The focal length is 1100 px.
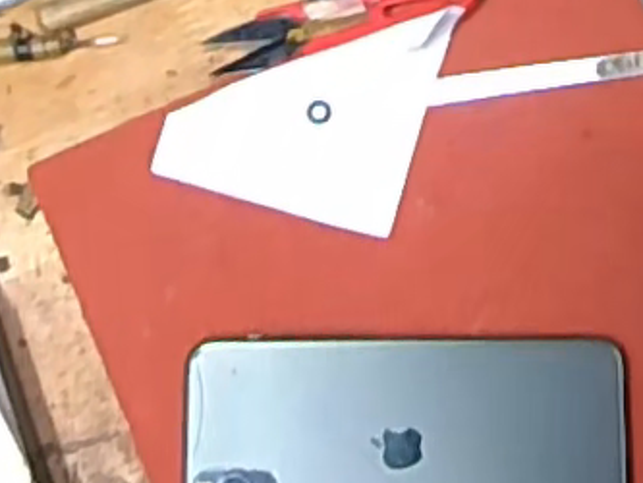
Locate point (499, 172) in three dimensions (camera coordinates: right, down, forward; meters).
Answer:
(0.065, -0.025, 0.397)

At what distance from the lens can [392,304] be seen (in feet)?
1.304

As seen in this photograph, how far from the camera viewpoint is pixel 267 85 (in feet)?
1.334

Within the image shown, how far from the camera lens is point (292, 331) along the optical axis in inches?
15.69

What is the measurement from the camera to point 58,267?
41.5cm

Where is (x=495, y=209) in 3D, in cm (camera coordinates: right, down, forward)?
(6.4, -1.2, 39.6)

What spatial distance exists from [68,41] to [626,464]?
10.03 inches

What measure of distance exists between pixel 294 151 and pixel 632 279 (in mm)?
131

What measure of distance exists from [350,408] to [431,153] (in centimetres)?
9.6

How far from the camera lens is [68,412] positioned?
0.408 m

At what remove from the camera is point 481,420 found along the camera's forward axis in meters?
0.379

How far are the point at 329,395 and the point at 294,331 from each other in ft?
0.093

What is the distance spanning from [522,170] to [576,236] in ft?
0.101

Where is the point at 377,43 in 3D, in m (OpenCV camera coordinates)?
(0.021, -0.073, 0.401)

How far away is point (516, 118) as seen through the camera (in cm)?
39.8

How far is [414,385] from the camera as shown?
1.255 ft

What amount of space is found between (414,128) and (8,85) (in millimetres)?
153

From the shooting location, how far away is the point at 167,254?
404mm
